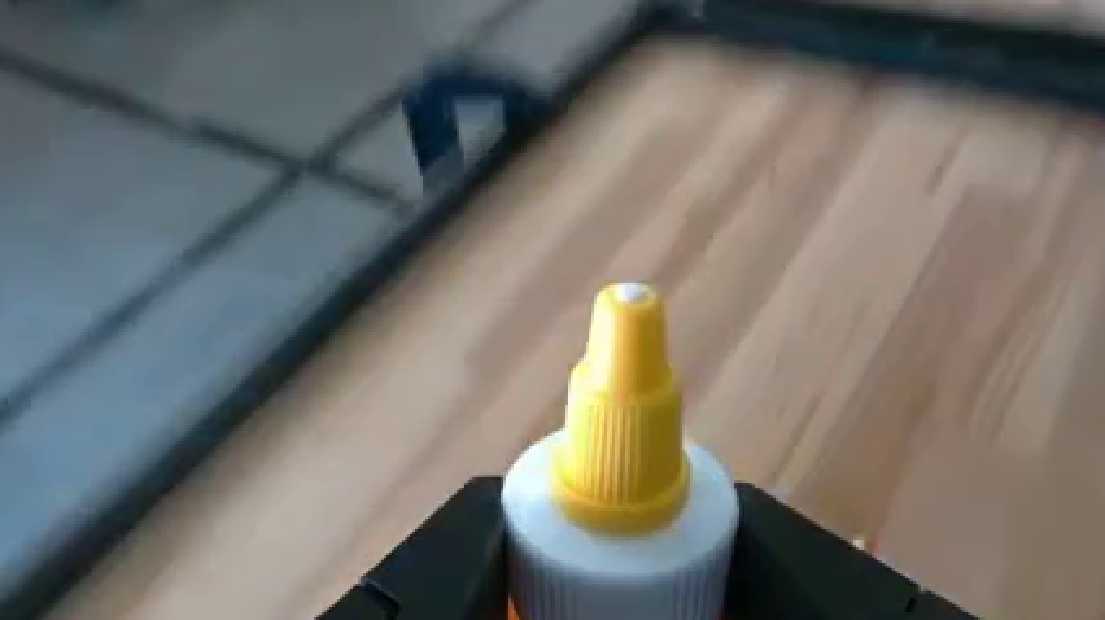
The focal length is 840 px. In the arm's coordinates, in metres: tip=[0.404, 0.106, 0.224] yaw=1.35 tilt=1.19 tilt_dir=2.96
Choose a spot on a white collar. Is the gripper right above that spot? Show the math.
White collar: pixel (610, 587)
Going straight down, the gripper lands at: (630, 528)
Offset right in the image ≈ -0.003 m
Offset up in the image ≈ -0.020 m
Image right, in the arm's axes = (cos(yaw), sin(yaw)) = (cos(1.35), sin(1.35)) = (0.219, 0.976)
Image up, in the arm's axes = (-sin(yaw), cos(yaw)) = (-0.976, 0.219)
Move = offset right * image right + offset up * image up = -0.003 * (0.219, 0.976) + (-0.020) * (-0.976, 0.219) = (0.019, -0.007) m
Target = tip + move = (0.404, 0.106) + (0.019, -0.007) = (0.423, 0.099) m
Distance to move = sqrt(0.019^2 + (-0.007)^2) = 0.02025 m
Lined up (within 0.02 m)? 0.02025 >= 0.02, so no
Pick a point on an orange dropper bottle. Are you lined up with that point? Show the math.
Orange dropper bottle: pixel (616, 530)
Going straight down, the gripper lands at: (630, 528)
Offset right in the image ≈ -0.002 m
Offset up in the image ≈ -0.014 m
Image right, in the arm's axes = (cos(yaw), sin(yaw)) = (cos(1.35), sin(1.35)) = (0.219, 0.976)
Image up, in the arm's axes = (-sin(yaw), cos(yaw)) = (-0.976, 0.219)
Move = offset right * image right + offset up * image up = -0.002 * (0.219, 0.976) + (-0.014) * (-0.976, 0.219) = (0.013, -0.005) m
Target = tip + move = (0.404, 0.106) + (0.013, -0.005) = (0.417, 0.101) m
Distance to move = sqrt(0.013^2 + (-0.005)^2) = 0.014 m
Lined up (within 0.02 m)? 0.014 < 0.02, so yes
